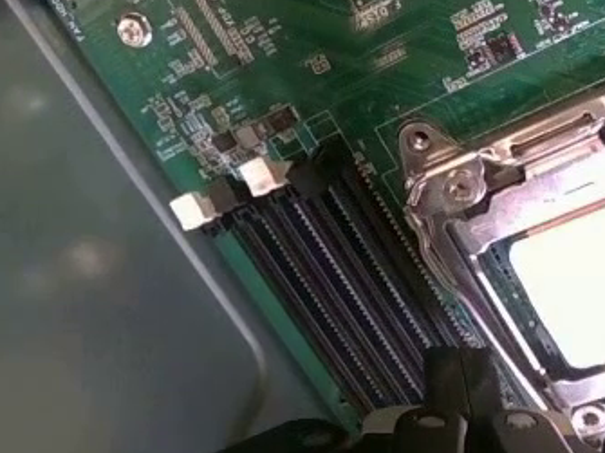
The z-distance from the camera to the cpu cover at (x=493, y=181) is 6 inches.
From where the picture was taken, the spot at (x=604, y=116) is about 5 inches away.
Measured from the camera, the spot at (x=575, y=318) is 6 inches away.
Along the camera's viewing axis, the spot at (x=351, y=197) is 6 inches out.
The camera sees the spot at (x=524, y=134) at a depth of 6 inches.
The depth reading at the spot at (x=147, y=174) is 7 inches.
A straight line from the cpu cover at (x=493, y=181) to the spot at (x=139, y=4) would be 4 inches long.
